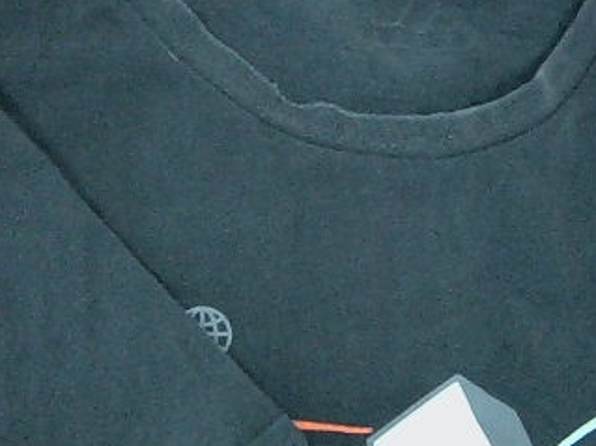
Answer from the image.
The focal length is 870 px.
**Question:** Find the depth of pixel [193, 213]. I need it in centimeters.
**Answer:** 27.6 centimeters

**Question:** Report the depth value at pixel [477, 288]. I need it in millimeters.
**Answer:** 283 millimeters

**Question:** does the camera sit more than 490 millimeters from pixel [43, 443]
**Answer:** Nope

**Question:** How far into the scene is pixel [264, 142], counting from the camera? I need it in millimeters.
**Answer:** 288 millimeters

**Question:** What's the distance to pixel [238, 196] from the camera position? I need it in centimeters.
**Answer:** 28.0 centimeters

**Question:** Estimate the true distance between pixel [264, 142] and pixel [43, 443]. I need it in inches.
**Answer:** 4.5 inches

